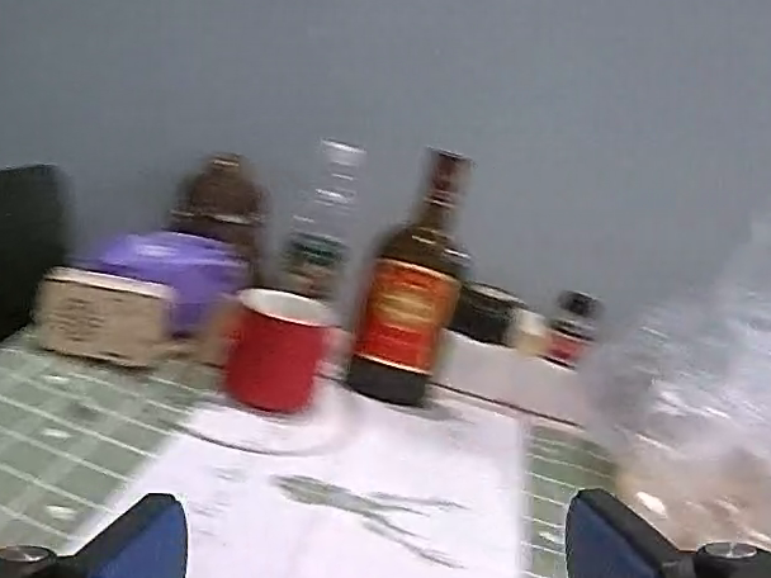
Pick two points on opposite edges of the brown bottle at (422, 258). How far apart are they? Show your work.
Real size ~ 24.8 cm
Edge pixels: (378, 398), (455, 155)
Size in the image = sqrt((455 - 378)**2 + (398 - 155)**2) = 255 px
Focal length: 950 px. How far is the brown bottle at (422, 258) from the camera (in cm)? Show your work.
Depth = focal length * real size / size in the image = 950 * 24.8 / 255 = 92.4 cm
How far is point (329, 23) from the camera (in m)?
1.023
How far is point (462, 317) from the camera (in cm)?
102.5
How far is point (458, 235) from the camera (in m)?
1.065
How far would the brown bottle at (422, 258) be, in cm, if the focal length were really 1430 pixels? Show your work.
Depth = focal length * real size / size in the image = 1430 * 24.8 / 255 = 139.1 cm
